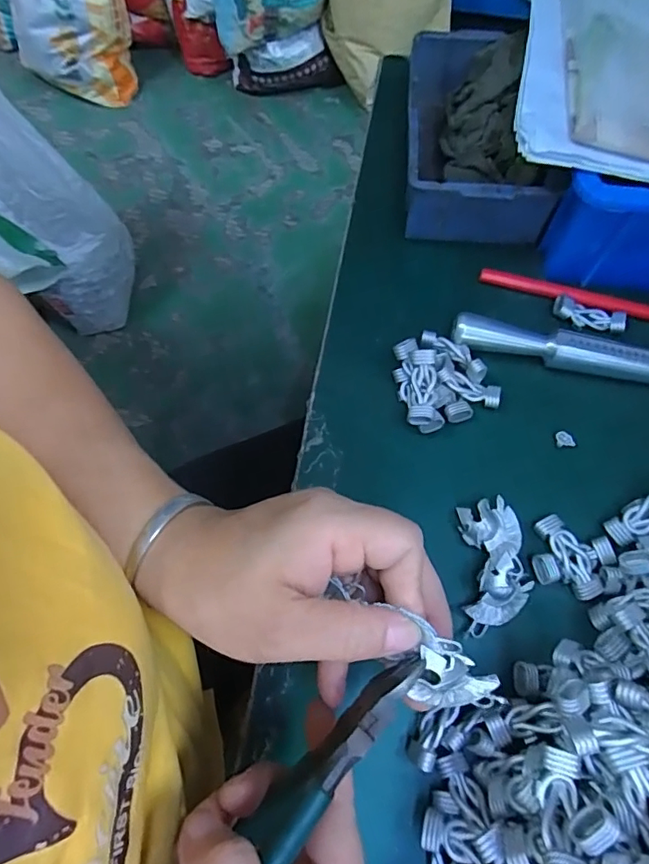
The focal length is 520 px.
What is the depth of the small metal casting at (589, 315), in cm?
33.3
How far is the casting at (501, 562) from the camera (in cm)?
27.7
